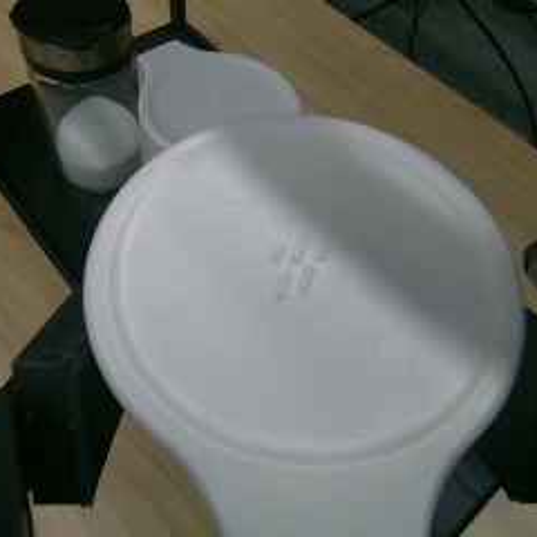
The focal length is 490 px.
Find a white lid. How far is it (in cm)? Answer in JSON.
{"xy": [303, 303], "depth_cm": 6.2}
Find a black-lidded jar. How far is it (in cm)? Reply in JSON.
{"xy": [77, 39], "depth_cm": 22.5}
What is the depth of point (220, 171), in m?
0.069
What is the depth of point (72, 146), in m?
0.281
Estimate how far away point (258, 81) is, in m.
0.183
